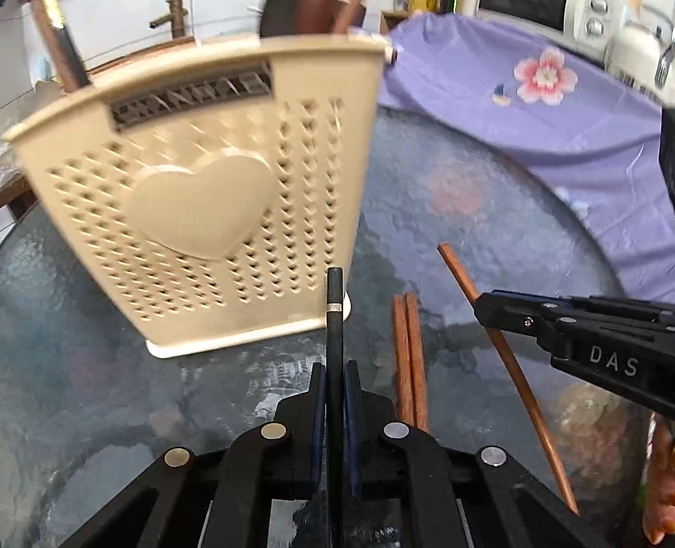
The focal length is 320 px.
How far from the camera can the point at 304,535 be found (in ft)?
0.357

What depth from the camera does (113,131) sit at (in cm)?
7.3

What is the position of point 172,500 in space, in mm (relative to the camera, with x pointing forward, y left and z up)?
(47, 36, -48)

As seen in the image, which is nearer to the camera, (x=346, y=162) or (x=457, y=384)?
(x=346, y=162)

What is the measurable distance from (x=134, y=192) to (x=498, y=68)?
85.3 cm

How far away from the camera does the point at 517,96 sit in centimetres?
55.9

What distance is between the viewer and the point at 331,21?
105 millimetres

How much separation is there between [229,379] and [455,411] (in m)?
0.130

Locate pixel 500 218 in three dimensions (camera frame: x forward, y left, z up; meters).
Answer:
(0.283, -0.165, 0.058)

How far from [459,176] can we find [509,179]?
8.0 centimetres

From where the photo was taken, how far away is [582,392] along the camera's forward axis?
0.160m

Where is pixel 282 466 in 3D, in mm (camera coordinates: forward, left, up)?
(67, 14, -48)

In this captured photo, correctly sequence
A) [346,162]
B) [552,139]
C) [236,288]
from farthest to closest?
[552,139] → [236,288] → [346,162]

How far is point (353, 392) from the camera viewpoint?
9.4 cm

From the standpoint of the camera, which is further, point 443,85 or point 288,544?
point 443,85

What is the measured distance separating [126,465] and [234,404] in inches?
3.12

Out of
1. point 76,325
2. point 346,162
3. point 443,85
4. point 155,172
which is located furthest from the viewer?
point 443,85

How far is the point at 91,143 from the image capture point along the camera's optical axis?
0.072 m

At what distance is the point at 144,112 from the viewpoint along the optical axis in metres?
0.073

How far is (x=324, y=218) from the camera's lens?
13.0 centimetres

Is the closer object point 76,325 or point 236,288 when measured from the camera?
point 236,288

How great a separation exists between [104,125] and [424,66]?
751 mm

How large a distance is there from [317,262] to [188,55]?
4.26 inches
